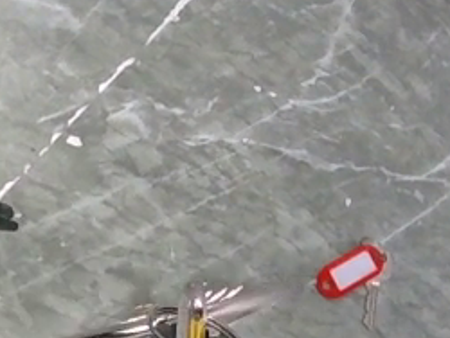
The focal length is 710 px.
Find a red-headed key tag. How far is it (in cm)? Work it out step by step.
Pixel: (364, 261)
Edge pixels: (317, 290), (381, 253)
Span in the image = √((381 − 317)² + (290 − 253)²) = 74 px
Physical span ≈ 5.0 cm
Distance from the camera = focal length × physical span / span in the image = 710 × 5.0 / 74 = 48.0 cm
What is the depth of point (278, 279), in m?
0.441
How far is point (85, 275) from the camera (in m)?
0.403
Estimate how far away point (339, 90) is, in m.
0.469
